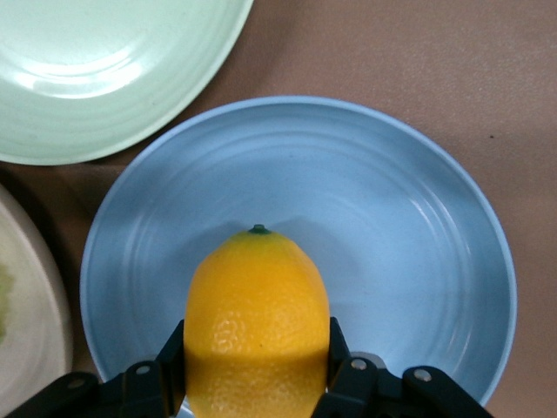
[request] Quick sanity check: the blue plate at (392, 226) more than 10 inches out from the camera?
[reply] No
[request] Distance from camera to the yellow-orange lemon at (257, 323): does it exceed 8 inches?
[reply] No
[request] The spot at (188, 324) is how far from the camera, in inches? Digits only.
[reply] 5
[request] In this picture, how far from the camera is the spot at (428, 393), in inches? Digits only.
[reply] 4
